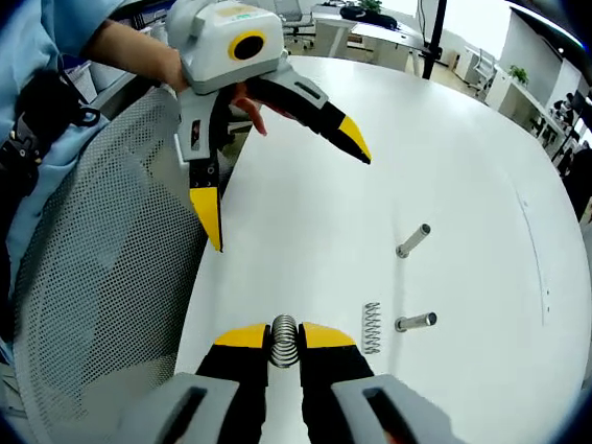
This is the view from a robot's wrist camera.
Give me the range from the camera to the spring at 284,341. 9.7 cm.
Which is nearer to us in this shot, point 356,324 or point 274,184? Point 356,324.
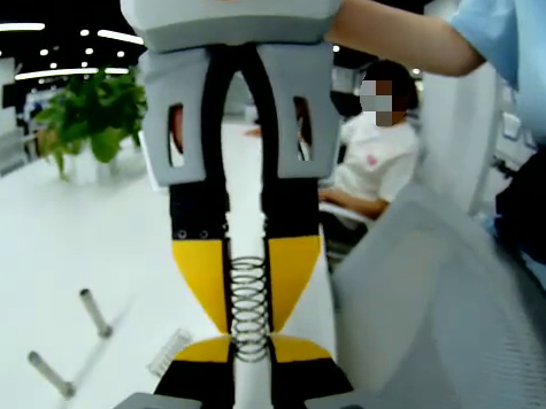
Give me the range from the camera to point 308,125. 9.3 cm.
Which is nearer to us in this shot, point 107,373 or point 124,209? Point 107,373.
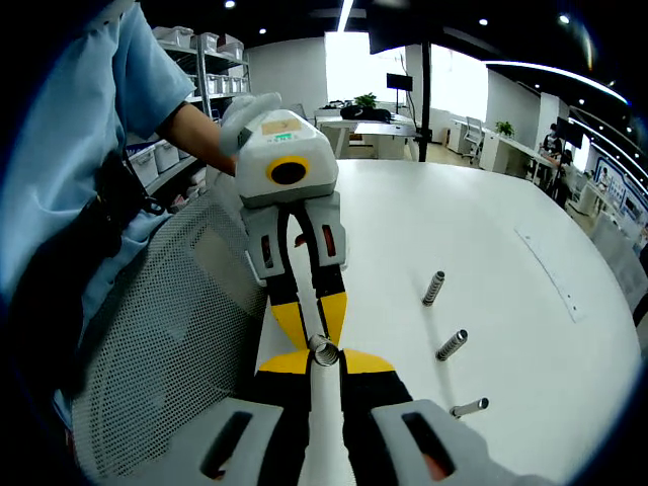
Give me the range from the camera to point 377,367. 8.5 cm.
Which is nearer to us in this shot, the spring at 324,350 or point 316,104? The spring at 324,350.
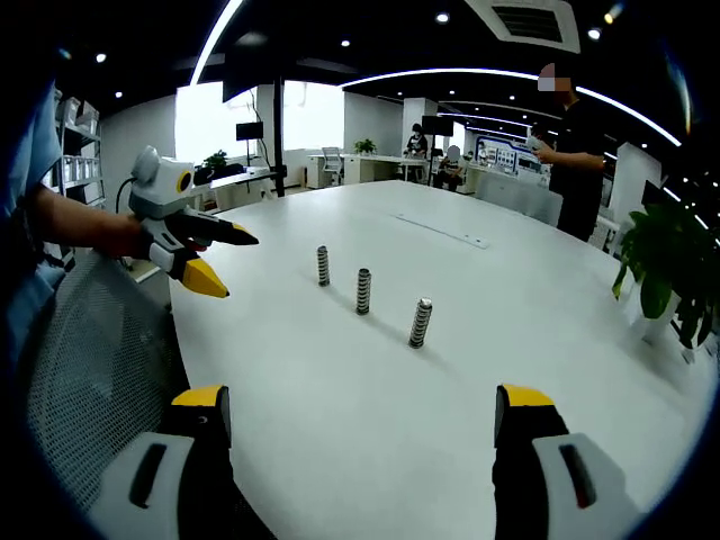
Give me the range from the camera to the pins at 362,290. 27.5 cm.
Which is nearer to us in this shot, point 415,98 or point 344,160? Point 344,160.
